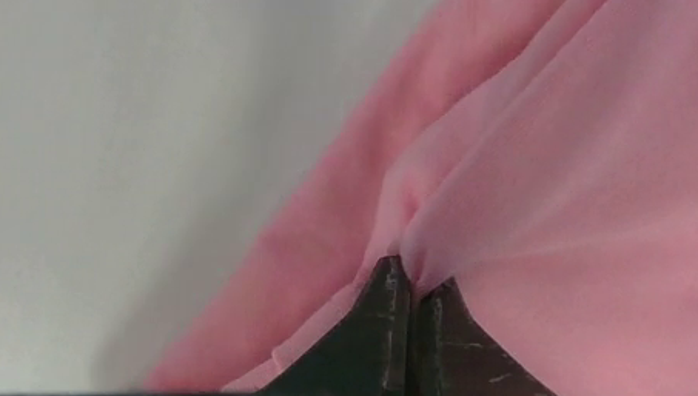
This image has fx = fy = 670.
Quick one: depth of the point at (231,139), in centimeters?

approximately 16.6 cm

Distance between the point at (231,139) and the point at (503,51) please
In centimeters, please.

approximately 6.8 cm

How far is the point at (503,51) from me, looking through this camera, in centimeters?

approximately 14.6 cm

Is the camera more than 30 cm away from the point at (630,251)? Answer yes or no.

no

